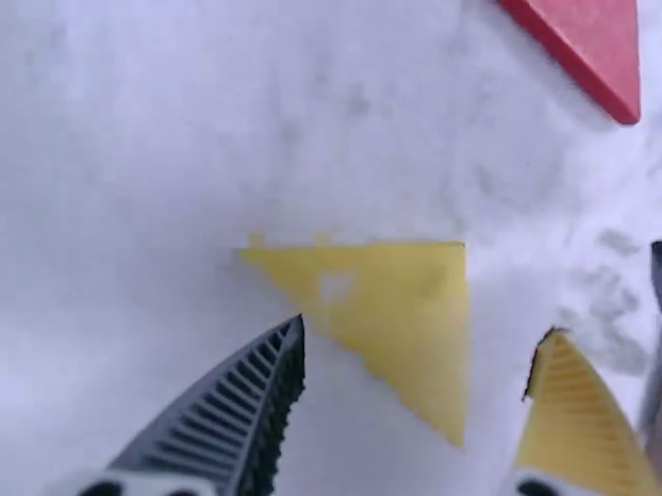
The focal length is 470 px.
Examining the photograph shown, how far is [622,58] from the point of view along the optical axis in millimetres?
135

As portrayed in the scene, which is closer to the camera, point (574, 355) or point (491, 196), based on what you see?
point (574, 355)

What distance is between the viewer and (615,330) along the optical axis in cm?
15.4

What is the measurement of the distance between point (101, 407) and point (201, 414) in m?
0.065

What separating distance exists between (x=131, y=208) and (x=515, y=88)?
0.368 feet

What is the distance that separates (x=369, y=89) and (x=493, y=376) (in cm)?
9.8

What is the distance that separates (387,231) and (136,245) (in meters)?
0.071

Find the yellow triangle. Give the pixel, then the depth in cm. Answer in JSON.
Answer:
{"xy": [388, 300], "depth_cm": 14.3}

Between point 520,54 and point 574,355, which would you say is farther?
point 520,54

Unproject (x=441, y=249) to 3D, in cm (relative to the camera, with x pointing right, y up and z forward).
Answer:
(3.6, -0.2, 14.2)

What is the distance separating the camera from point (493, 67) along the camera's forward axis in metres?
0.132

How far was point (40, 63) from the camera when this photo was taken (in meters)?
0.119

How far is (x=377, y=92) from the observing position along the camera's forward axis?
0.130m

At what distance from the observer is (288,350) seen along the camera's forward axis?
113 mm

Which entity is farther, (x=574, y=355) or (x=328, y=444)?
(x=328, y=444)

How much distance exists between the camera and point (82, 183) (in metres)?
0.126

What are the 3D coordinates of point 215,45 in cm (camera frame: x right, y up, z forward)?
(-2.7, 5.1, 12.3)

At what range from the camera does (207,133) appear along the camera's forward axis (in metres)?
0.127
